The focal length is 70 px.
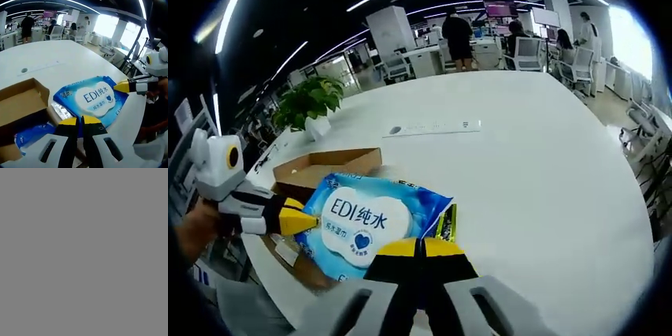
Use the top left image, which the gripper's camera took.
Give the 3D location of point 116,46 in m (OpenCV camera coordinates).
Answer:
(1.621, -1.806, 2.991)

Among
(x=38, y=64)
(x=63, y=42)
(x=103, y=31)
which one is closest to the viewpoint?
(x=38, y=64)

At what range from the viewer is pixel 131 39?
3047 millimetres

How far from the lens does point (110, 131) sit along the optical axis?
21.7 cm

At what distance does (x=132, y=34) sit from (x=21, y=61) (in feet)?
16.218

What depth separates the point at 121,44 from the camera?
3276 millimetres

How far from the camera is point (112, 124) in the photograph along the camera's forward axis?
0.242 m

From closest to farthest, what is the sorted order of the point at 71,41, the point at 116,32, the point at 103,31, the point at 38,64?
1. the point at 38,64
2. the point at 71,41
3. the point at 116,32
4. the point at 103,31

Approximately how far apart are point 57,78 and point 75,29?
2782 millimetres

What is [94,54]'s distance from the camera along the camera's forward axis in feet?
2.368

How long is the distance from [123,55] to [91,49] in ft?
6.697

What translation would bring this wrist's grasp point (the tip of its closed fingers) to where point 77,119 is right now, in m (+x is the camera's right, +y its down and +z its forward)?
(-0.001, 0.008, -0.016)

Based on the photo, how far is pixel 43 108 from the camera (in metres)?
0.131

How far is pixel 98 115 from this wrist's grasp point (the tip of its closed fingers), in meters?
0.037

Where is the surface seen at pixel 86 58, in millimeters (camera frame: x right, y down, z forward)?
(23, -206, 578)

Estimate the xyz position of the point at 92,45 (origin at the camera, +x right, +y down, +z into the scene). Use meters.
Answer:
(0.519, -2.314, 4.040)

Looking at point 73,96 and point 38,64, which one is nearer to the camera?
point 73,96

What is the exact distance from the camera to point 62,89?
12.8cm

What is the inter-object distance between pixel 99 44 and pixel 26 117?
5.175 metres

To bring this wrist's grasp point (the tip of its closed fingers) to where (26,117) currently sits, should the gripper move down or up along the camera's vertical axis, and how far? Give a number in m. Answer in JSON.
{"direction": "down", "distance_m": 0.023}

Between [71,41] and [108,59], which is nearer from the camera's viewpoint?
[71,41]

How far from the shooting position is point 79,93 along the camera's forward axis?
0.139m

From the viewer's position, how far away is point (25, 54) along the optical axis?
0.405 metres

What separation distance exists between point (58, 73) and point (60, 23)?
3.838 m

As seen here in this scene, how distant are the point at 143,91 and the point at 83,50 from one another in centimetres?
70.9

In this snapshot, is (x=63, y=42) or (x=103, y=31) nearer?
(x=63, y=42)

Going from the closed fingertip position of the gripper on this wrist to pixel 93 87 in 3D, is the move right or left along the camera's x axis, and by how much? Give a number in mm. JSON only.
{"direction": "right", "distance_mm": 30}
